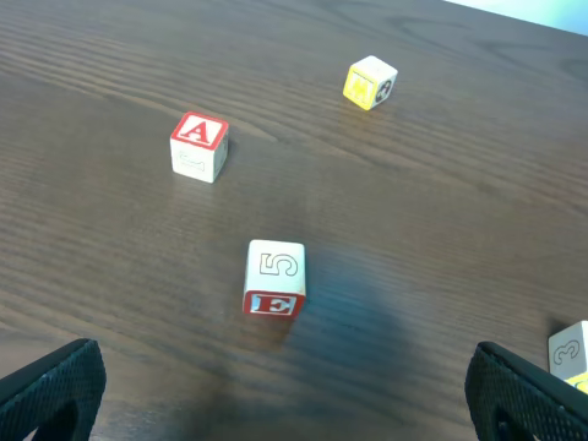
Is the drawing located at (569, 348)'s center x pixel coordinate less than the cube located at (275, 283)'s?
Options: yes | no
no
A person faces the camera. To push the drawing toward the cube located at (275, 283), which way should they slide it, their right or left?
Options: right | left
right
